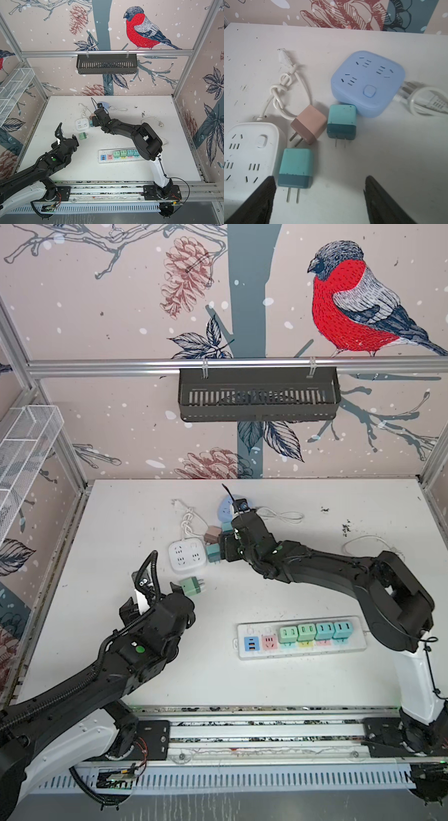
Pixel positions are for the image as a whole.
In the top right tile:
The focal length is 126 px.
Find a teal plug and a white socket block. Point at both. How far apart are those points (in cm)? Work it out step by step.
Teal plug: at (295, 168), depth ≈ 16.5 cm
White socket block: at (245, 160), depth ≈ 17.6 cm
Offset across the image ≈ 7.2 cm
Depth offset = 17.6 - 16.5 = 1.1 cm
Straight-line distance = √(offset across the image² + depth offset²) = √(7.2² + 1.1²) = 7.3 cm
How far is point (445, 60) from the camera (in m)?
0.23
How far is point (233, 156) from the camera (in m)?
0.18
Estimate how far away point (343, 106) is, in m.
0.19
